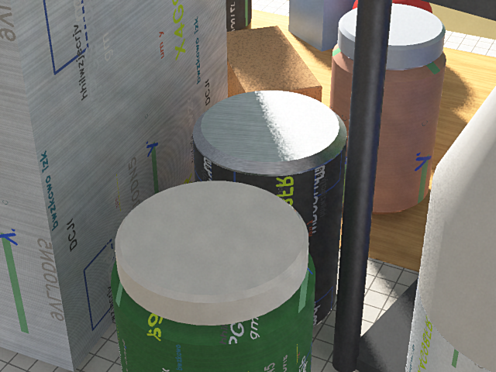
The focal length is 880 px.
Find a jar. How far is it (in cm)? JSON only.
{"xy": [214, 282], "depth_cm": 32.1}
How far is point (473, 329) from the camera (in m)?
0.234
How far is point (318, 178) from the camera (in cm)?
40.1
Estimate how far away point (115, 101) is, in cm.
41.3
